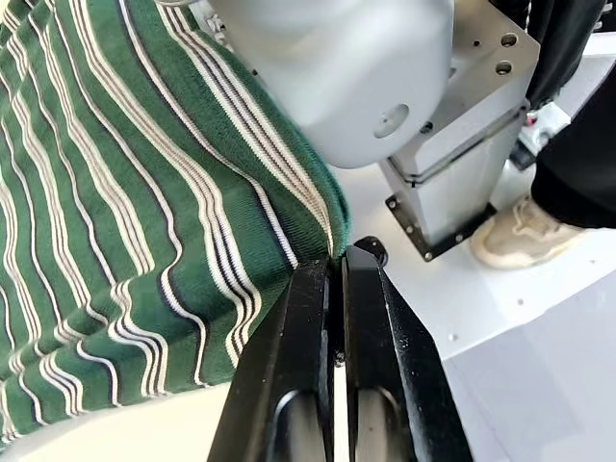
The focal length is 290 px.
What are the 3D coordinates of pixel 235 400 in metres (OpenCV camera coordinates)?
(-0.015, 0.028, 0.053)

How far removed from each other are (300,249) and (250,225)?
0.021m

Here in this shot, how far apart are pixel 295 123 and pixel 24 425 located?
25.2 cm

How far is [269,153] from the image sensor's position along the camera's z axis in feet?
0.340

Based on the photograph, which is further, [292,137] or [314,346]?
[292,137]

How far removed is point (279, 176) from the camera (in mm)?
105

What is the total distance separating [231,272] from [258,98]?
0.213 feet

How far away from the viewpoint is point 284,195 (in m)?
0.106

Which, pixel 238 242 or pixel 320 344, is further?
pixel 238 242

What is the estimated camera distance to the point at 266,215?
4.17 inches

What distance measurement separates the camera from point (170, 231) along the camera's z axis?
5.30 inches

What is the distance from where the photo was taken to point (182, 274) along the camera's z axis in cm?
12.4

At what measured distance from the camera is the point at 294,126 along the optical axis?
97mm

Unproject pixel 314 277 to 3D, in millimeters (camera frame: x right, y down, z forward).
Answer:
(-1, 8, 76)

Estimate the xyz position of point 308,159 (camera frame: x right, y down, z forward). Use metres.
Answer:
(-0.003, -0.029, 0.096)

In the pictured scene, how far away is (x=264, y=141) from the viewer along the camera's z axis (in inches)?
4.07

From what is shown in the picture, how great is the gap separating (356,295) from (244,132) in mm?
76

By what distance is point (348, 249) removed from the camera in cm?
8.8

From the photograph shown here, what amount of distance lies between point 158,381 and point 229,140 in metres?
0.111

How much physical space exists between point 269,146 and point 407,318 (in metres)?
0.075
